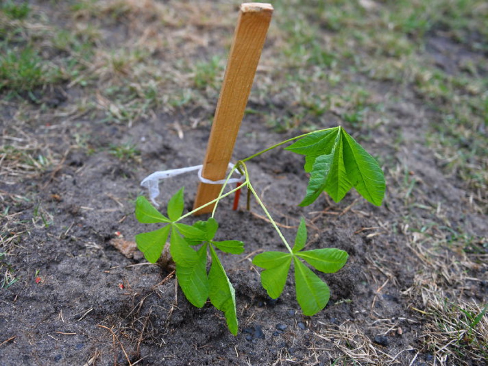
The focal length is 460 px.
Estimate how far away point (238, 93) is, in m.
0.510
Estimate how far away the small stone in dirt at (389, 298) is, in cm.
61.6
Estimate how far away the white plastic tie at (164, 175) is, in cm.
59.3
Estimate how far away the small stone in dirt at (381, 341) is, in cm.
56.5
